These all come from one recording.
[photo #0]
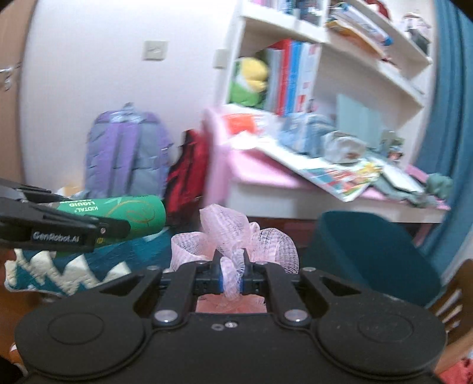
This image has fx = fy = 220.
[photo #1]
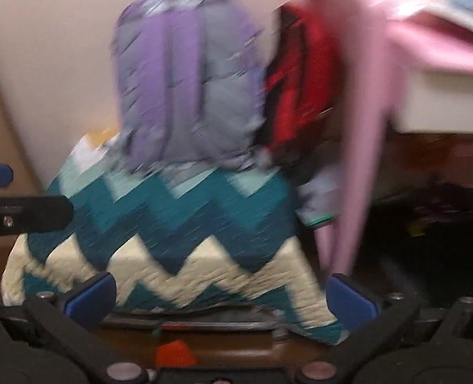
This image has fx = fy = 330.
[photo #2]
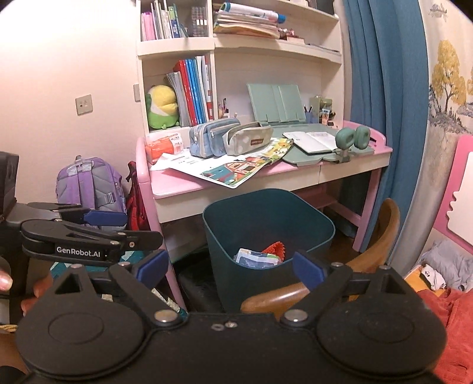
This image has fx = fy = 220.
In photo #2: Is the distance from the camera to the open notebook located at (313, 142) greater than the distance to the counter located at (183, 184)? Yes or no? yes
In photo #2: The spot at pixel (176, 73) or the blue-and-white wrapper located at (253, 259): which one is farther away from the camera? The spot at pixel (176, 73) lies farther out.
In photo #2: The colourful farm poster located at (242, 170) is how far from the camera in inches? The depth is 22.6 in.
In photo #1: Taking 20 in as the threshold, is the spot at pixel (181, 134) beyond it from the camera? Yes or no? yes
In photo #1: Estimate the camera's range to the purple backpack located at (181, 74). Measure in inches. It's 26.9 in away.
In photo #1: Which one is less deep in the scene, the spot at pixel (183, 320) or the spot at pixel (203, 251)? the spot at pixel (203, 251)
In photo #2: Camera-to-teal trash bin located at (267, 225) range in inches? It's about 22.0 in away.
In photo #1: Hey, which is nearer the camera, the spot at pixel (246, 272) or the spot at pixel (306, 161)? The nearer one is the spot at pixel (246, 272).
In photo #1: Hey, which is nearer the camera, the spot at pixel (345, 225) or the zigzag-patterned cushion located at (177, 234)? I'd say the spot at pixel (345, 225).
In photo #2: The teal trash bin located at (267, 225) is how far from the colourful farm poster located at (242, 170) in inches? They're about 6.1 in apart.
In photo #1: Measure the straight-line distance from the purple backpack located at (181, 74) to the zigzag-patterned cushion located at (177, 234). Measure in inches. It comes to 13.5 in.
